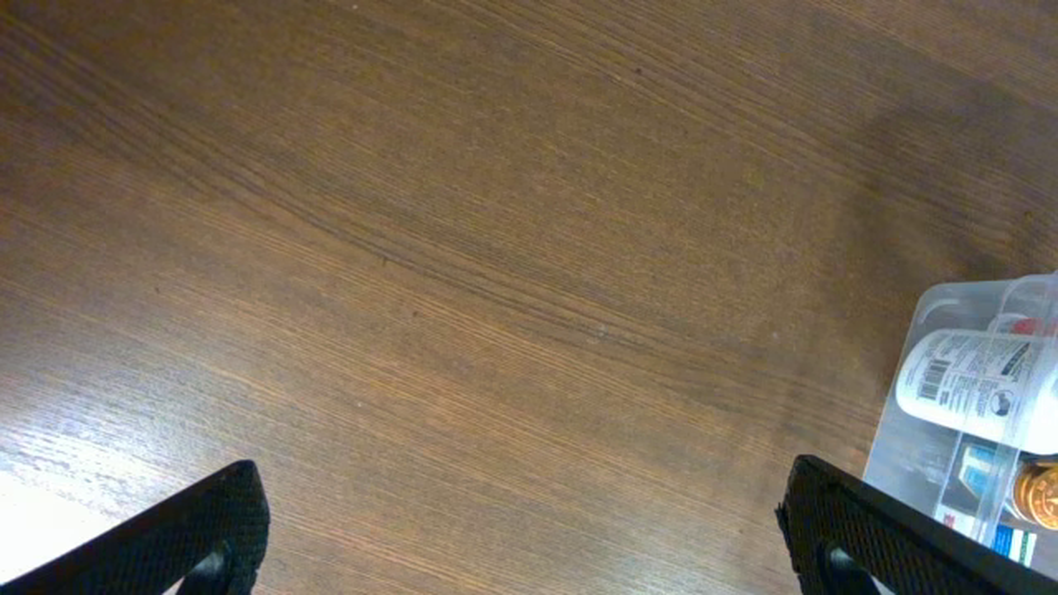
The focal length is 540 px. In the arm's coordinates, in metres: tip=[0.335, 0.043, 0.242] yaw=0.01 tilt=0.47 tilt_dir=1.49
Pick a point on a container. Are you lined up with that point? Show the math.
Container: pixel (957, 306)
Spot straight below the gripper: (509, 354)
Error right in the image: about 0.284 m
Error up in the image: about 0.034 m
Image right, in the arm's axes = (cos(yaw), sin(yaw)) = (cos(0.01), sin(0.01)) = (1.000, 0.010)
Image up, in the arm's axes = (-sin(yaw), cos(yaw)) = (-0.010, 1.000)
Move = error right * image right + error up * image up = 0.284 * (1.000, 0.010) + 0.034 * (-0.010, 1.000) = (0.284, 0.037) m
Target = tip + move = (0.335, 0.043) + (0.284, 0.037) = (0.619, 0.080) m
Length of the move = sqrt(0.284^2 + 0.037^2) = 0.286 m
Lined up (within 0.02 m)? 0.286 >= 0.02, so no
